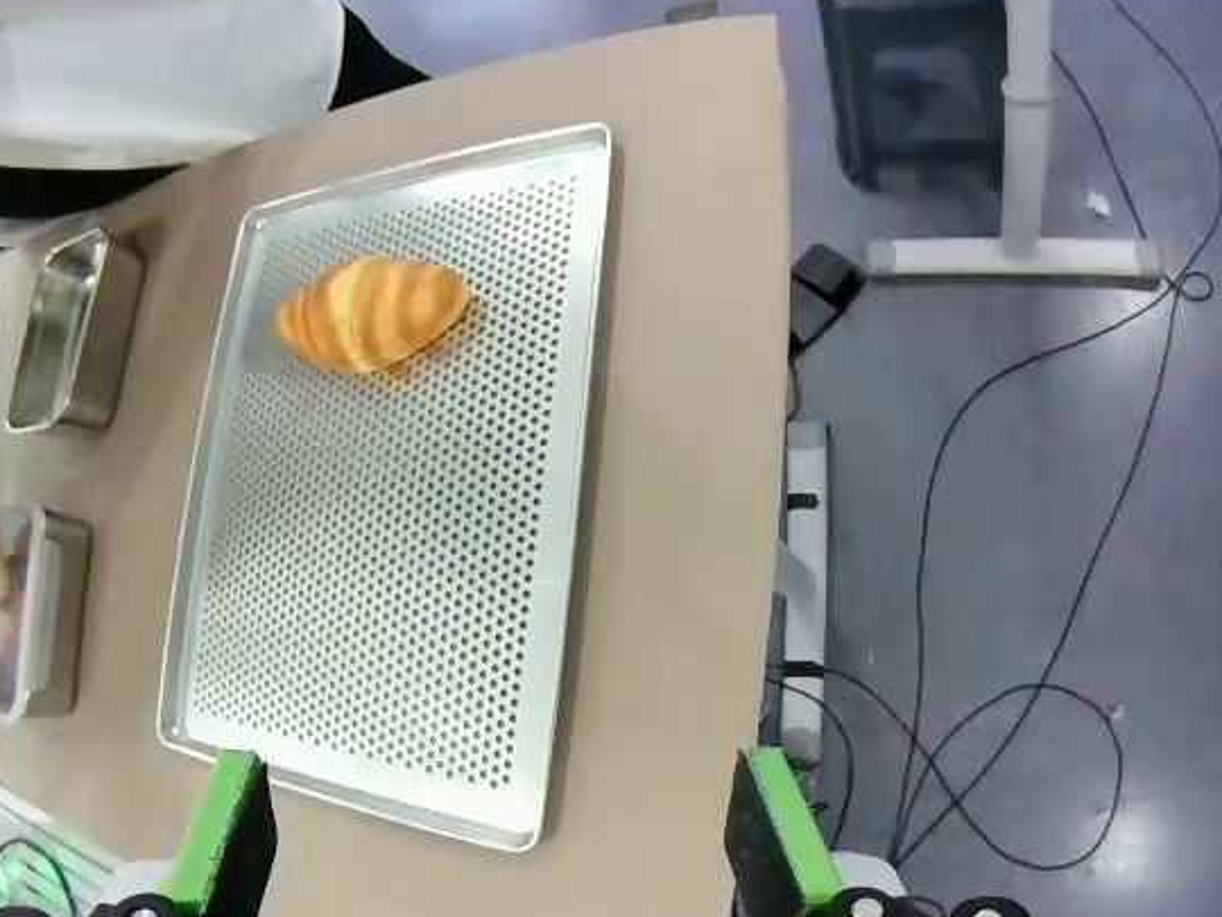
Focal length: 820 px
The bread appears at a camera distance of 461 mm.
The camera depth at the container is 577 mm.
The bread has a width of 71 mm.
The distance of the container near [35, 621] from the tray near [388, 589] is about 325 mm.
